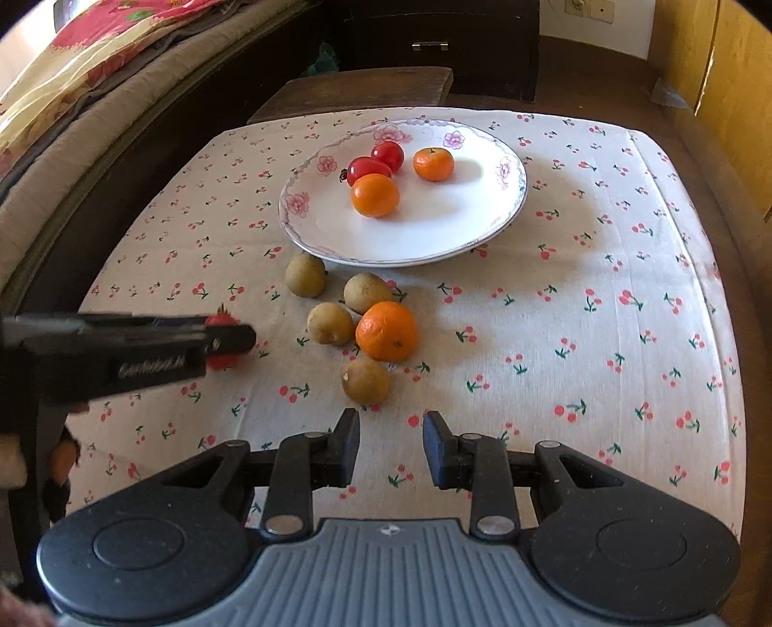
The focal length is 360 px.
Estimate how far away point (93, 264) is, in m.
0.32
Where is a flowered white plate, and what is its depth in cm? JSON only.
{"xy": [434, 236], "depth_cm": 24.5}
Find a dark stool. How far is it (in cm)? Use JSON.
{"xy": [352, 91], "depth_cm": 41.4}
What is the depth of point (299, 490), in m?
0.07
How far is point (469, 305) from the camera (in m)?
0.22
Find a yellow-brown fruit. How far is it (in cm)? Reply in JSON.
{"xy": [365, 380], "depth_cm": 18.8}
